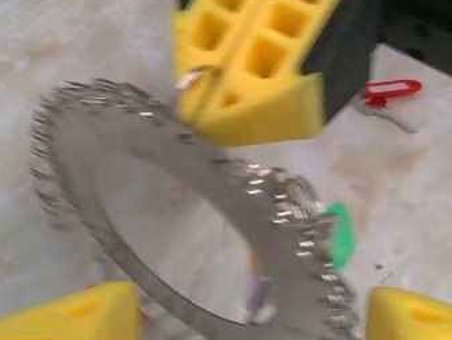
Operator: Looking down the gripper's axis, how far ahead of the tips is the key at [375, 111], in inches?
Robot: 11.8 inches ahead.
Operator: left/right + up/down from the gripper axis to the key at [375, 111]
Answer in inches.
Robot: It's 3.7 inches to the right and 4.1 inches down.
